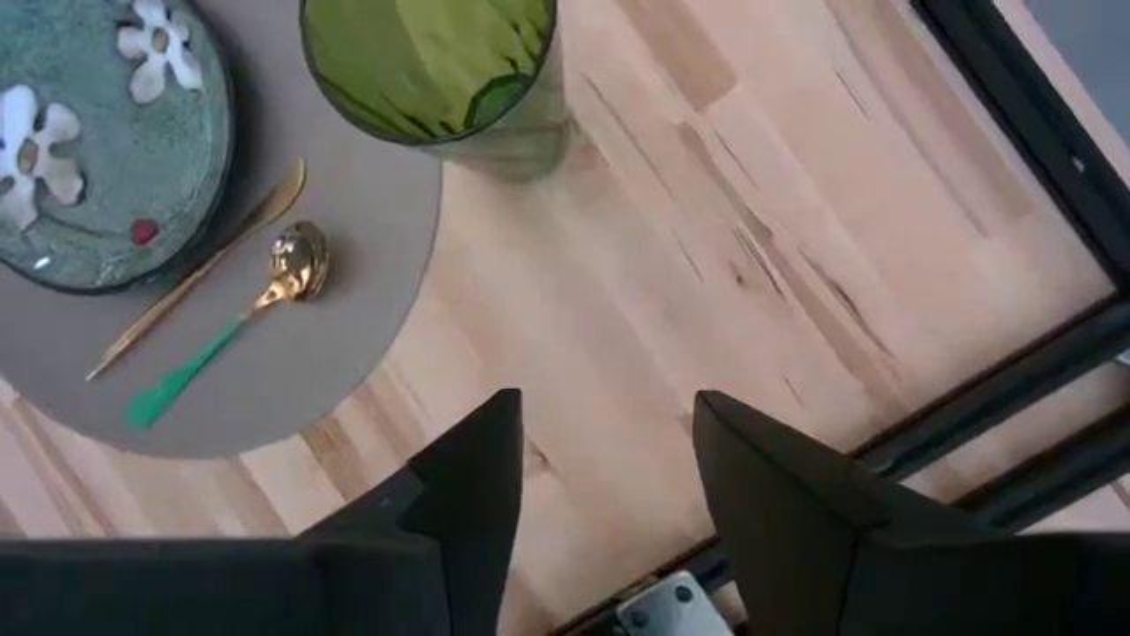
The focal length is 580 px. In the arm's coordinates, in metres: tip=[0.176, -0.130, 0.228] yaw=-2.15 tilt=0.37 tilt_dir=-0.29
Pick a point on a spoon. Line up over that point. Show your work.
Spoon: at (301, 253)
Spot straight below the gripper: (625, 347)
Offset right in the picture ≈ -0.191 m
Offset up in the picture ≈ 0.057 m
Picture right, in the arm's axes = (cos(yaw), sin(yaw)) = (cos(-2.15), sin(-2.15)) = (-0.547, -0.837)
Picture up, in the arm's axes = (-sin(yaw), cos(yaw)) = (0.837, -0.547)
Move = offset right · picture right + offset up · picture up = -0.191 · (-0.547, -0.837) + 0.057 · (0.837, -0.547) = (0.152, 0.129) m
Goal = tip + move = (0.176, -0.130) + (0.152, 0.129) = (0.328, -0.001) m
Distance to move = √(0.152² + 0.129²) = 0.199 m
Already lined up (within 0.02 m)? 0.199 ≥ 0.02, so no
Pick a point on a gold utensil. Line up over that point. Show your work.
Gold utensil: at (279, 200)
Spot straight below the gripper: (625, 347)
Offset right in the picture ≈ -0.221 m
Offset up in the picture ≈ 0.093 m
Picture right, in the arm's axes = (cos(yaw), sin(yaw)) = (cos(-2.15), sin(-2.15)) = (-0.547, -0.837)
Picture up, in the arm's axes = (-sin(yaw), cos(yaw)) = (0.837, -0.547)
Move = offset right · picture right + offset up · picture up = -0.221 · (-0.547, -0.837) + 0.093 · (0.837, -0.547) = (0.199, 0.134) m
Goal = tip + move = (0.176, -0.130) + (0.199, 0.134) = (0.375, 0.004) m
Distance to move = √(0.199² + 0.134²) = 0.240 m
Already lined up (within 0.02 m)? 0.240 ≥ 0.02, so no
